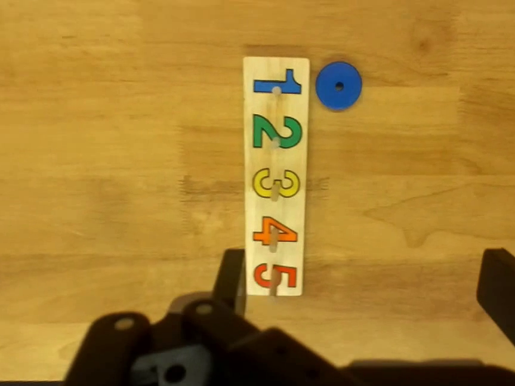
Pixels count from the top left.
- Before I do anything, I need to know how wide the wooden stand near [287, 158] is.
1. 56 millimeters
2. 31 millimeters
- 1. 56 millimeters
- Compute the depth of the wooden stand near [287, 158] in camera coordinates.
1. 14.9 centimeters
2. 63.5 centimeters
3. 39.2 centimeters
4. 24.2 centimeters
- 3. 39.2 centimeters
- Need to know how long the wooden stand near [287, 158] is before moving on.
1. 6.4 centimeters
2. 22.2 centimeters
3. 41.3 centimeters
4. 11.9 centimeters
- 2. 22.2 centimeters
